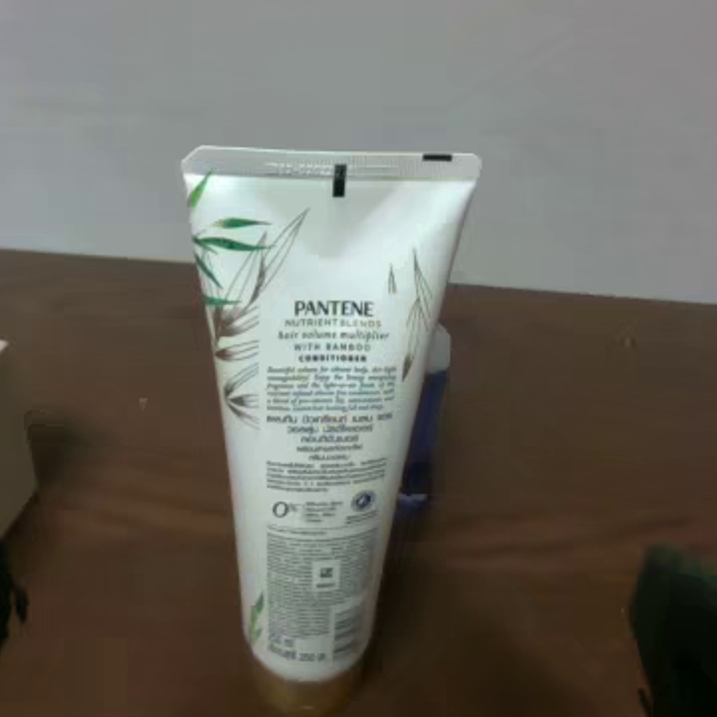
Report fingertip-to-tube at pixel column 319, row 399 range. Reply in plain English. That's about 91 mm.
